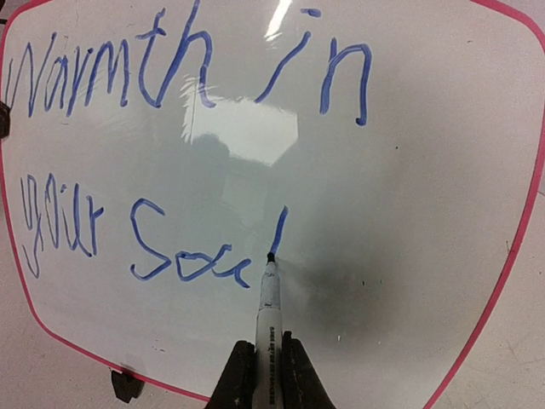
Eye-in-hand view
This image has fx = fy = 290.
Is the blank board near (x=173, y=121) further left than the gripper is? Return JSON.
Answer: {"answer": true}
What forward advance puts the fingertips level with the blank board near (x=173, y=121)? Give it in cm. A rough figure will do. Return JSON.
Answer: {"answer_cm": 7}
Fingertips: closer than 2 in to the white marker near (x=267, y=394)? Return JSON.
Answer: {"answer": true}
